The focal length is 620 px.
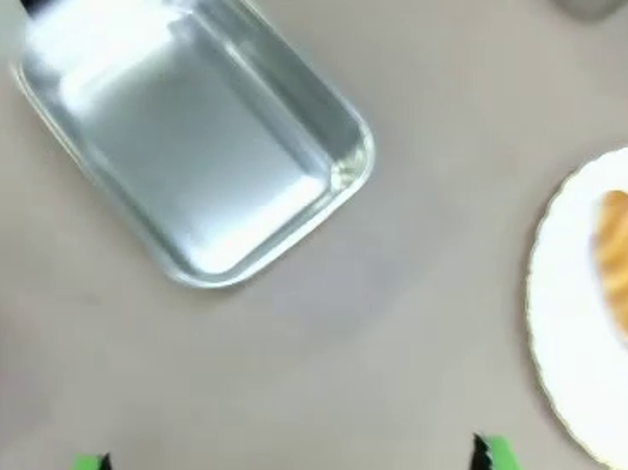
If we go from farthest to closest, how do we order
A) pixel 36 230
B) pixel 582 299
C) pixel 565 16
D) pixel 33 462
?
1. pixel 565 16
2. pixel 582 299
3. pixel 36 230
4. pixel 33 462

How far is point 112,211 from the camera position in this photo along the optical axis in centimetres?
35.3

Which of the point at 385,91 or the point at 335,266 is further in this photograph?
the point at 385,91

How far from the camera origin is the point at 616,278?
361 mm

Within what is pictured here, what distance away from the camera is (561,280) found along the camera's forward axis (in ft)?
1.208

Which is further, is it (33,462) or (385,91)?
(385,91)

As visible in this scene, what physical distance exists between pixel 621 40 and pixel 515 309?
0.762 feet

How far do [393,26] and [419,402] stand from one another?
0.241 m

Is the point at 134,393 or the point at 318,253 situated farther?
the point at 318,253

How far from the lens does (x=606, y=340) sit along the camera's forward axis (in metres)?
0.367

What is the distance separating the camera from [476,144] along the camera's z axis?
0.391 metres

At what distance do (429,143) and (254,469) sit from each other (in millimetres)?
224

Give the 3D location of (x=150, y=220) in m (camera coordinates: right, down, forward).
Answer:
(-0.093, -0.009, 0.347)

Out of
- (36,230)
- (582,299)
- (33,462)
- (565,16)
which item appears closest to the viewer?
(33,462)

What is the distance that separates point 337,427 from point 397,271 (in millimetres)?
98

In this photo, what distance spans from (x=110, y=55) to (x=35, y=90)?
0.191 ft

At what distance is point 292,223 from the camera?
1.155 ft

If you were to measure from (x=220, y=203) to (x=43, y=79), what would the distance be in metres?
0.126

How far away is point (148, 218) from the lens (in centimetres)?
34.8

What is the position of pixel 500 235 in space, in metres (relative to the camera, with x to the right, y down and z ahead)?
(0.117, -0.001, 0.381)

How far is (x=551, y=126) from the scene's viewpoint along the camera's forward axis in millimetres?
401

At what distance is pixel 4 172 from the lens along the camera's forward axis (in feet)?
1.143

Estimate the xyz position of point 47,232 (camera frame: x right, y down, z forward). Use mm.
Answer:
(-157, -4, 345)
